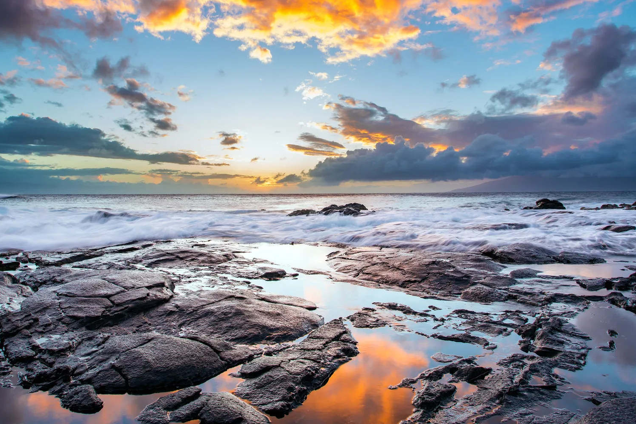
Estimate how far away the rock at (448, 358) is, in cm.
348.6
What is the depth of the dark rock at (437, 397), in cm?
282.4
